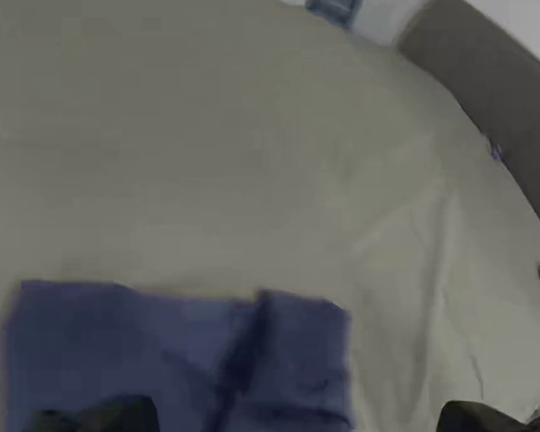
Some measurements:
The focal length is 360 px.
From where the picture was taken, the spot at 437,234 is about 18.6 in away.
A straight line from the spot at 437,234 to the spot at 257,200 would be 11.0 in long.
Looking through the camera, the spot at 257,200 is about 14.1 in away.
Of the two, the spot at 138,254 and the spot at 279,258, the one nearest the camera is the spot at 138,254.
